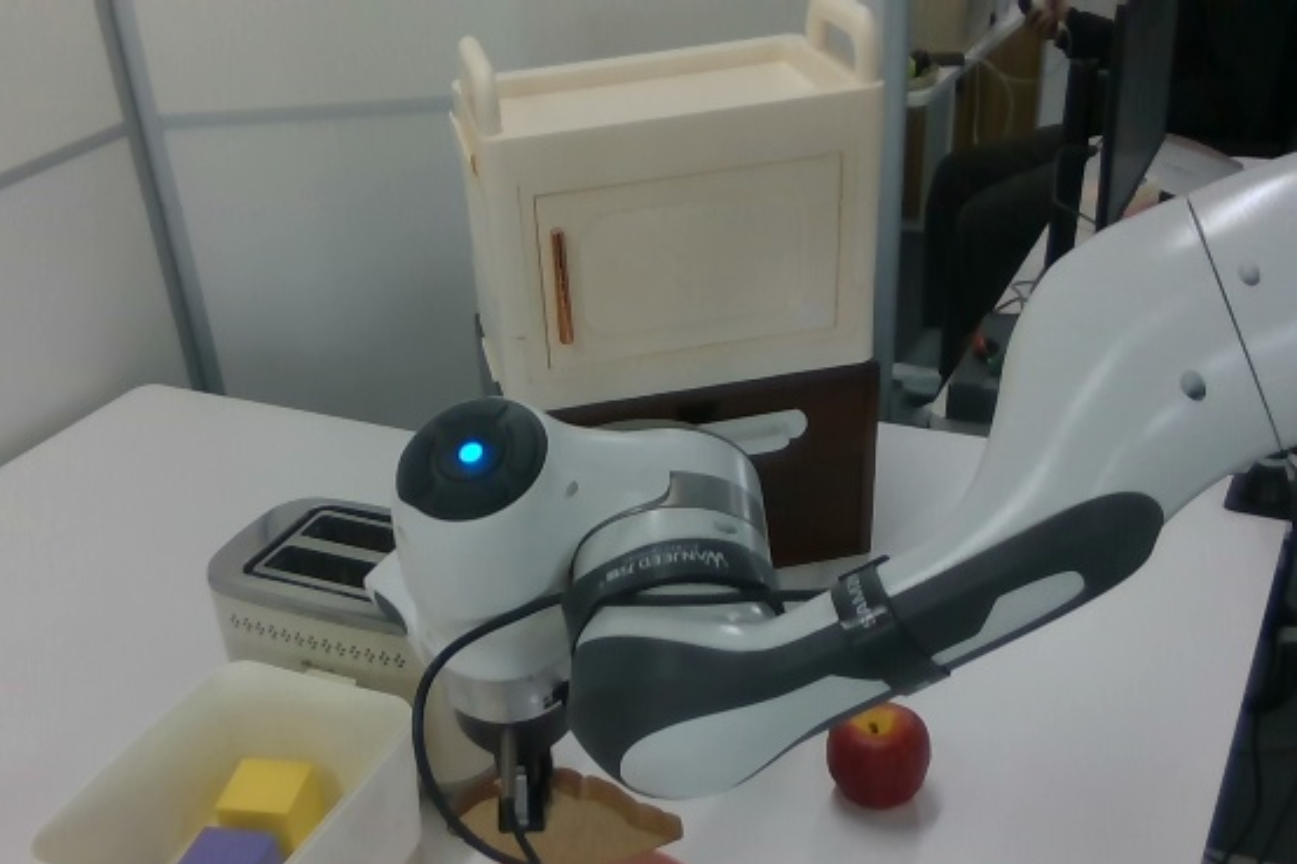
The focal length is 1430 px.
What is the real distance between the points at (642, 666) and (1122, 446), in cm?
20.7
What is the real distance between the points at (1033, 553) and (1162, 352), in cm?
8.8
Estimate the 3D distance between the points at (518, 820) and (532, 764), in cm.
3.5
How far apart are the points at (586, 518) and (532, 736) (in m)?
0.180
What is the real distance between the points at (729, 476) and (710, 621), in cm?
8.5
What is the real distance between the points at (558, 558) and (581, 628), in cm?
3.5
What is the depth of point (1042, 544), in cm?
54.5
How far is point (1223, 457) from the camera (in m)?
0.553
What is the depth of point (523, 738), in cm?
78.4
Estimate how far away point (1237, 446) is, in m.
0.549
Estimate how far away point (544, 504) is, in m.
0.624
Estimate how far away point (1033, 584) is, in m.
0.558
